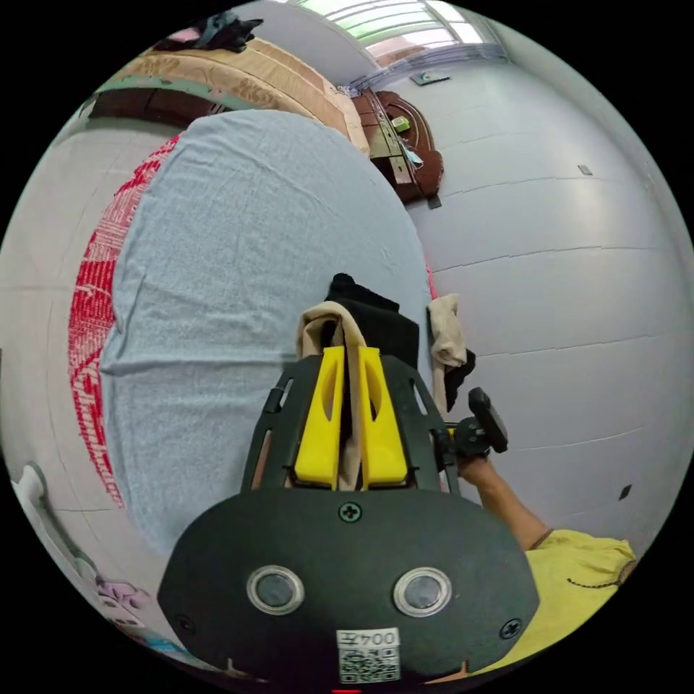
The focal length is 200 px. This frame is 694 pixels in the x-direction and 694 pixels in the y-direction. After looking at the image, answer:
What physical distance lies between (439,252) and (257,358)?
1.40m

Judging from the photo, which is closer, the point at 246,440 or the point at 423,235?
the point at 246,440

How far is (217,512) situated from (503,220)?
1.64m

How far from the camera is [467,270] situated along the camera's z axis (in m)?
1.11

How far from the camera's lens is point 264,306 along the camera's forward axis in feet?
0.72

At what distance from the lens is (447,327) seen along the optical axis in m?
0.79

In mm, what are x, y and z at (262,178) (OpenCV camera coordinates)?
(-127, -251, 211)

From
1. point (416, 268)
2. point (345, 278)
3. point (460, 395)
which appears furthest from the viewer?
point (460, 395)

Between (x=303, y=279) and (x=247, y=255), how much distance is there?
0.09 meters

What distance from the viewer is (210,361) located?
0.541 feet

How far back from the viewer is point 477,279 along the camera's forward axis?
42.53 inches

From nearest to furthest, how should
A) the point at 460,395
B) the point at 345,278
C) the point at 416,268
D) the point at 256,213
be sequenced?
1. the point at 256,213
2. the point at 345,278
3. the point at 416,268
4. the point at 460,395

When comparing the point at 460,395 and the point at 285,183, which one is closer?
the point at 285,183

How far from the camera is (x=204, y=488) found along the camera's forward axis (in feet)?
0.45

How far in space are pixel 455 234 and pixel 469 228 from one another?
0.11 m

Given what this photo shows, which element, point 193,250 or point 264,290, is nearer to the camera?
point 193,250

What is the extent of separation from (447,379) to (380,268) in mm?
642

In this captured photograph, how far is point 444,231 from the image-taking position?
1169 mm

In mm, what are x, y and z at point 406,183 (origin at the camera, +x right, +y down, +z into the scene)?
(401, -1209, 1119)

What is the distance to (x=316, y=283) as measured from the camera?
0.30m

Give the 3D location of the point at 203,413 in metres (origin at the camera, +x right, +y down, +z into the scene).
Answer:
(-0.134, 0.054, 0.153)

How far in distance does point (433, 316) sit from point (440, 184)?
1.22m

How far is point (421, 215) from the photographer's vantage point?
49.27 inches
